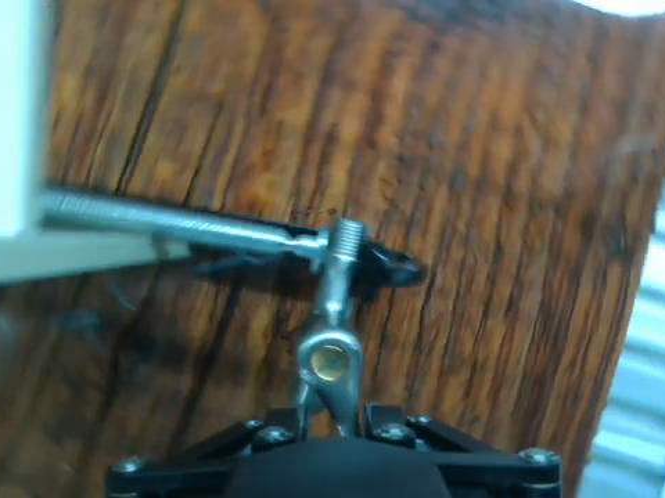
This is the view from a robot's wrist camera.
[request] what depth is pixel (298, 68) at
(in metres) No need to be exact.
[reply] ~0.42 metres
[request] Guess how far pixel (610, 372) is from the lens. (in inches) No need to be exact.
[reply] ~17 inches
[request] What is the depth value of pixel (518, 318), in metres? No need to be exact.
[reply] ~0.43 metres
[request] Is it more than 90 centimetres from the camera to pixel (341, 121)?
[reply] no
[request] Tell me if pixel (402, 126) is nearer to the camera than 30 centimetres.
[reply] no
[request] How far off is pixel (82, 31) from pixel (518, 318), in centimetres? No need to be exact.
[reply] ~35 centimetres
